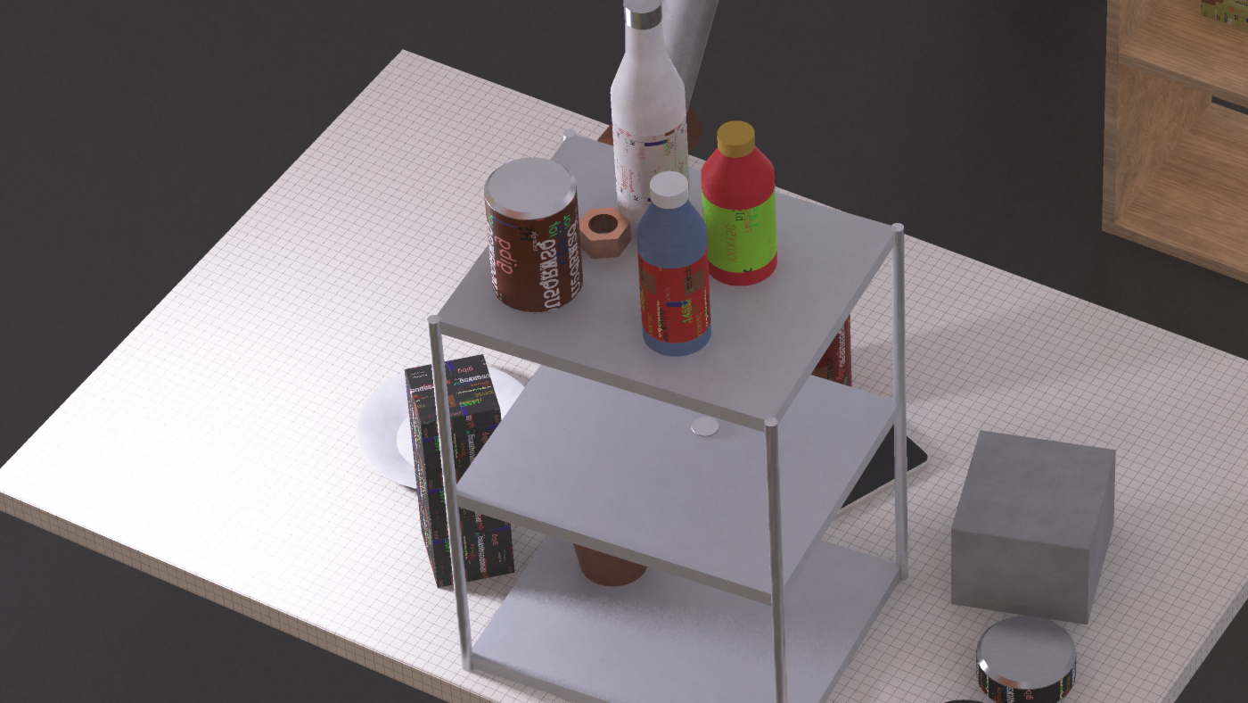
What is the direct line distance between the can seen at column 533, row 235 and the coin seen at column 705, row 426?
1.1 ft
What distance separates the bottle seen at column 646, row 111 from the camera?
13.5 ft
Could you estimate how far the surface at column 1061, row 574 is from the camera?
14.4 ft
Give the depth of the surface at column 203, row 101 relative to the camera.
20.4 ft
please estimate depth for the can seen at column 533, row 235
13.4 ft
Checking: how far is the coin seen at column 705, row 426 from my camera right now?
14.2 ft
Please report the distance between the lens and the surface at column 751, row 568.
13.8 ft
